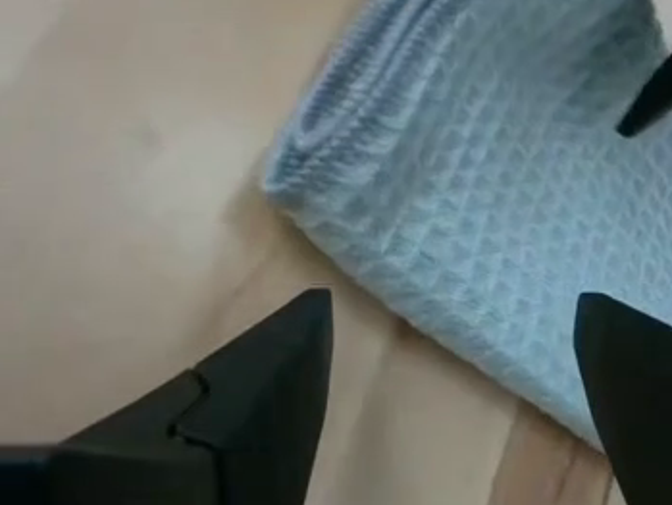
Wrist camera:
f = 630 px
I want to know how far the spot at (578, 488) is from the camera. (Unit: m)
0.169
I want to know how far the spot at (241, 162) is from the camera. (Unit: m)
0.134
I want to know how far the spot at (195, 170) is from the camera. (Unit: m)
0.129
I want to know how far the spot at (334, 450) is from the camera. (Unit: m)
0.137
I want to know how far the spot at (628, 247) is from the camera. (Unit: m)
0.169
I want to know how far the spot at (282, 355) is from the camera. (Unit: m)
0.082
